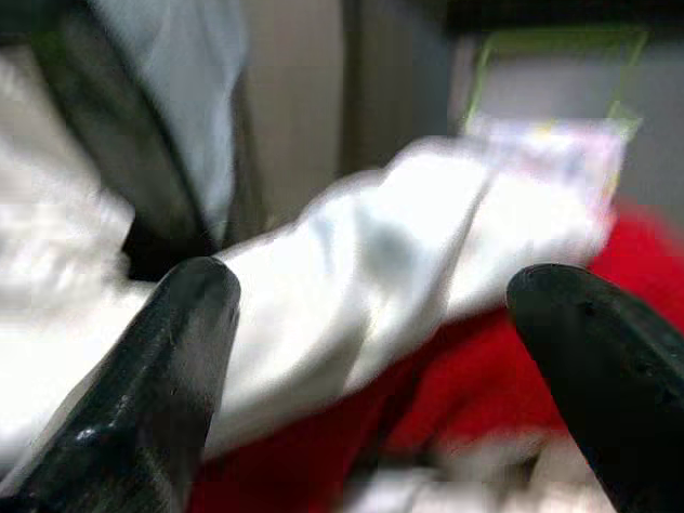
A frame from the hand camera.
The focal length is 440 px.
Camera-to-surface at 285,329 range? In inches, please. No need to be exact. 5 inches
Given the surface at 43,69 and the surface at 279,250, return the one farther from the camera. The surface at 43,69
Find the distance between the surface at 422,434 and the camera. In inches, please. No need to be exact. 7 inches
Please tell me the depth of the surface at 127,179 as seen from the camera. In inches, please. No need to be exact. 10 inches
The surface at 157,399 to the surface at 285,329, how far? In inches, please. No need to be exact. 2 inches
